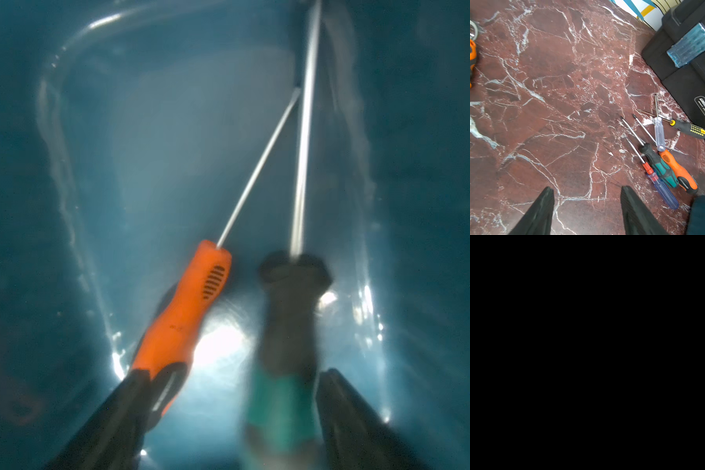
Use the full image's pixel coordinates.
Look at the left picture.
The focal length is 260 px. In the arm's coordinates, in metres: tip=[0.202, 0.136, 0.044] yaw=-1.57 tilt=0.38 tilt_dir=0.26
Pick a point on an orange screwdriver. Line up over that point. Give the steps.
Orange screwdriver: pixel (184, 314)
Spot straight below the gripper: (240, 338)
Gap right in the image ≈ -0.020 m
Gap up in the image ≈ 0.020 m
Image right, in the arm's axes = (cos(yaw), sin(yaw)) = (cos(-1.57), sin(-1.57)) = (0.001, -1.000)
Image up, in the arm's axes = (-sin(yaw), cos(yaw)) = (1.000, 0.001)
Move = gap right × image right + gap up × image up = -0.020 × (0.001, -1.000) + 0.020 × (1.000, 0.001) = (0.020, 0.020) m
Target = tip + move = (0.202, 0.136) + (0.020, 0.020) = (0.222, 0.156) m
Length of the move = √(0.020² + 0.020²) = 0.028 m
Lined up before moving (within 0.02 m)? 0.028 ≥ 0.02, so no
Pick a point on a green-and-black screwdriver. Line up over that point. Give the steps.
Green-and-black screwdriver: pixel (286, 367)
Spot straight below the gripper: (240, 338)
Gap right in the image ≈ 0.018 m
Gap up in the image ≈ 0.005 m (measured in the arm's xy plane; from this camera angle, the point appears below the landing spot)
Image right, in the arm's axes = (cos(yaw), sin(yaw)) = (cos(-1.57), sin(-1.57)) = (0.001, -1.000)
Image up, in the arm's axes = (-sin(yaw), cos(yaw)) = (1.000, 0.001)
Move = gap right × image right + gap up × image up = 0.018 × (0.001, -1.000) + 0.005 × (1.000, 0.001) = (0.005, -0.018) m
Target = tip + move = (0.202, 0.136) + (0.005, -0.018) = (0.207, 0.118) m
Length of the move = √(0.005² + (-0.018)²) = 0.019 m
Lined up before moving (within 0.02 m)? 0.019 < 0.02, so yes
